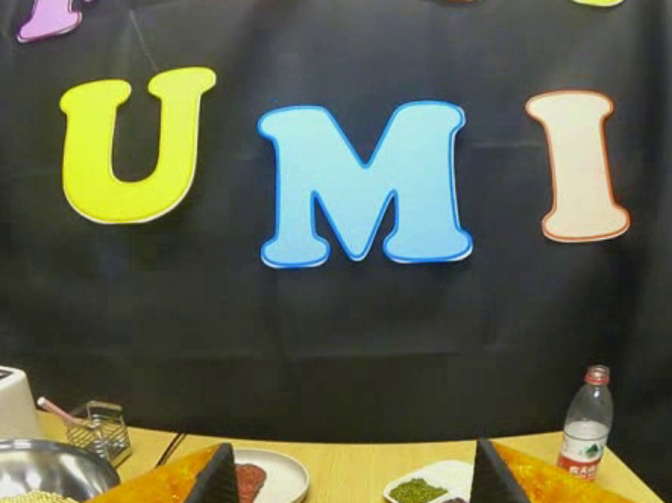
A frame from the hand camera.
Input: Estimate the camera's range to the pot near [9, 478].
A) 98.8 centimeters
B) 467.0 centimeters
C) 214.8 centimeters
D) 45.4 centimeters
Output: D)
Input: Range to the plastic bottle near [586, 424]?
A) 35.9 centimeters
B) 75.0 centimeters
C) 51.9 centimeters
D) 24.8 centimeters
Output: C)
Input: From where this photo was taken, how far away is the round plate near [278, 487]?
A) 12.9 centimeters
B) 28.3 centimeters
C) 62.2 centimeters
Output: C)
